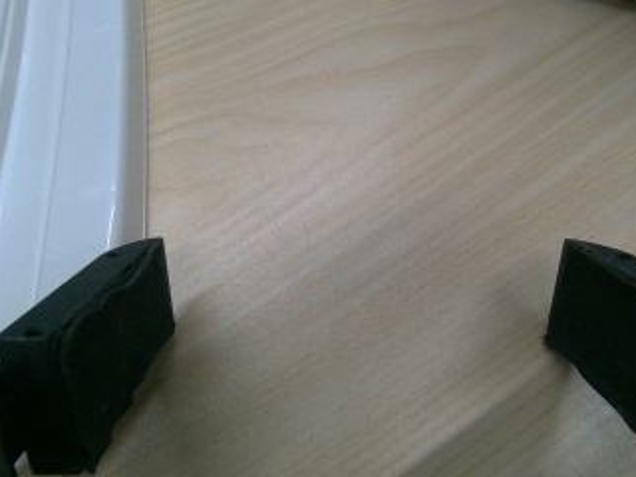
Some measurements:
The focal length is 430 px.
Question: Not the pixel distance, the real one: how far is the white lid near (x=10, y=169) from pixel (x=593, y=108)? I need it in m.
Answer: It's about 0.176 m.

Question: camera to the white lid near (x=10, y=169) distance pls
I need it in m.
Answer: Around 0.124 m.

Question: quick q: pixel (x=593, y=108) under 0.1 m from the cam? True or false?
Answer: False.

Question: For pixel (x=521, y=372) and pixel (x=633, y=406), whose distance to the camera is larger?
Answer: Pixel (x=521, y=372), it's more distant.

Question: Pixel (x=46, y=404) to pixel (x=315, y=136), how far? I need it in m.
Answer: Around 0.095 m.

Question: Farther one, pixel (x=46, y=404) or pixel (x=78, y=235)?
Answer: Pixel (x=78, y=235) is the more distant one.

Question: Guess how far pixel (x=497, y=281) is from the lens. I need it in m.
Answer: It's roughly 0.109 m from the lens.

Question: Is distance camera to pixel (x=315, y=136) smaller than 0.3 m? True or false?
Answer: True.

